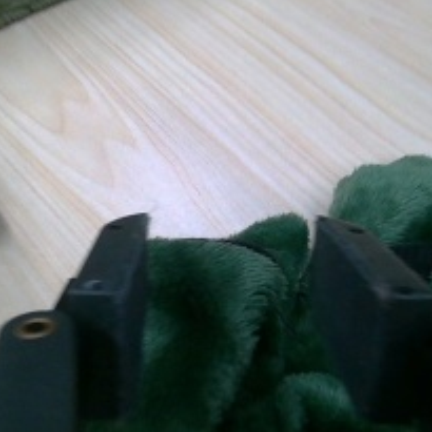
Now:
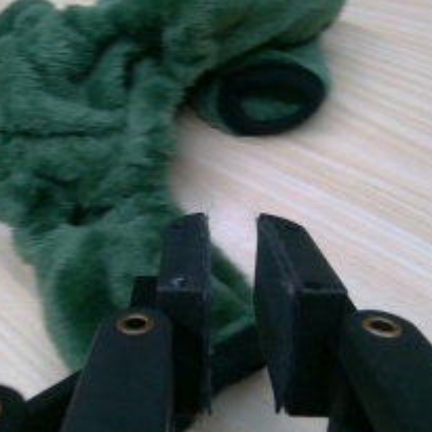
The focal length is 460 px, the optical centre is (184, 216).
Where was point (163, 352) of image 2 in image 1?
on the gripper
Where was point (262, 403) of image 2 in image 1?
out of view
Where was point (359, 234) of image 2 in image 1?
out of view
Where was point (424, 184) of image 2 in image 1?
out of view
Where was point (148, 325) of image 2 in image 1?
on the gripper
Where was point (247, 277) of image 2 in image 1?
out of view
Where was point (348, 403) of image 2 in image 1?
on the gripper
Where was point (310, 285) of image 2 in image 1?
on the gripper
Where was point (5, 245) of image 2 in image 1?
out of view
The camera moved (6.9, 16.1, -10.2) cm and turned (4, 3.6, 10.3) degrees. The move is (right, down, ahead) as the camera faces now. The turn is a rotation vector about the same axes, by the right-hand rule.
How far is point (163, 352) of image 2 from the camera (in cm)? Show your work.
Match in image 1: it moves with the camera, so can't triangulate
Estimated depth ≈ 6.2 cm
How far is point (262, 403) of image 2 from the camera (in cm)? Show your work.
Match in image 1: out of view, so can't triangulate
Estimated depth ≈ 15.1 cm
